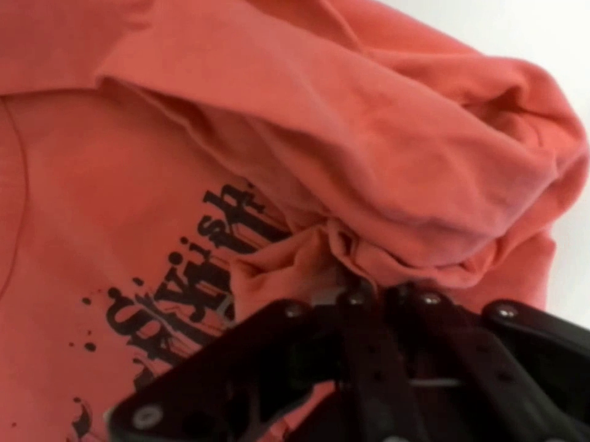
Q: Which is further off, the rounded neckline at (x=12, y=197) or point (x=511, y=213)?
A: the rounded neckline at (x=12, y=197)
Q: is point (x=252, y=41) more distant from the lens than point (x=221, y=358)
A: yes
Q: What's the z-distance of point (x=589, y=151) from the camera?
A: 5.7 in
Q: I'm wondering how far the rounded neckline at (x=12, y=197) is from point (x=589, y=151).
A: 8.6 in
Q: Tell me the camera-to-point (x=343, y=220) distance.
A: 5.6 in
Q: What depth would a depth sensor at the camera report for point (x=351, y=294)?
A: 5.1 in
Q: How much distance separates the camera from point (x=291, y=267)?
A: 6.5 in
